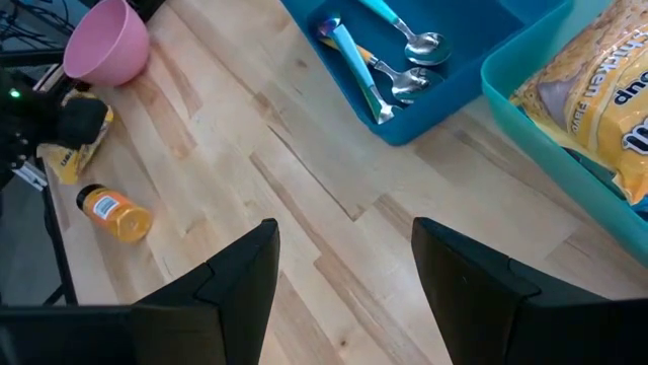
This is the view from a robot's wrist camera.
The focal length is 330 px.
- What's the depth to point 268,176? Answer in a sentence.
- Point 268,176 appears at a camera distance of 37.9 centimeters.
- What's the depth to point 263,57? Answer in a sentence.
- Point 263,57 appears at a camera distance of 44.2 centimeters.
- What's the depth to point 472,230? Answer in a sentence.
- Point 472,230 appears at a camera distance of 27.4 centimeters.
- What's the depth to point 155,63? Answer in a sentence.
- Point 155,63 appears at a camera distance of 55.0 centimeters.
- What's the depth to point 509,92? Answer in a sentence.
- Point 509,92 appears at a camera distance of 26.9 centimeters.
